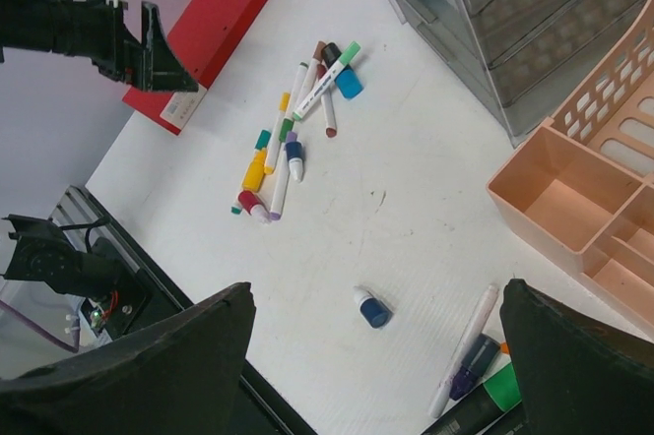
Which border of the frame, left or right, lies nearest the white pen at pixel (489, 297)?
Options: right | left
right
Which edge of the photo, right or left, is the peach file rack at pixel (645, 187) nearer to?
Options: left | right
right
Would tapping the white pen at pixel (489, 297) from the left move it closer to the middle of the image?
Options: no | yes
no
